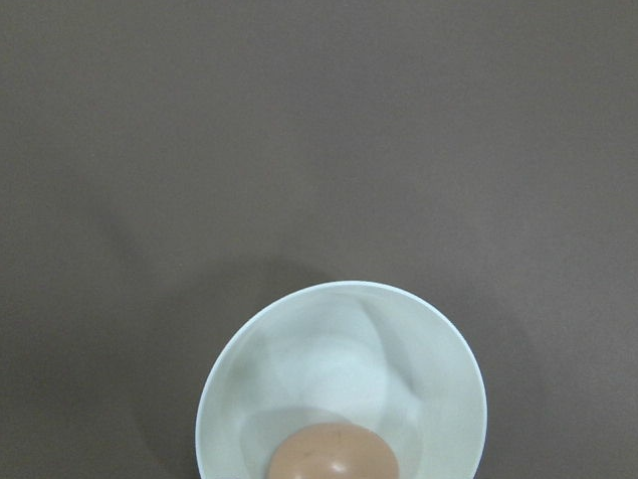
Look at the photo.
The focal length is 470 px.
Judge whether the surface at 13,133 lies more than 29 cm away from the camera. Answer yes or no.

no

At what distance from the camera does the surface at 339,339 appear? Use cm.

approximately 22.8 cm

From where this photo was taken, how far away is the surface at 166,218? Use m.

approximately 0.216 m

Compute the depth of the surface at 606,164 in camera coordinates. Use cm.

approximately 25.0 cm

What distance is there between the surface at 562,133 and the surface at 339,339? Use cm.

approximately 15.9 cm

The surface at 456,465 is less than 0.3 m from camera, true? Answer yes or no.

yes

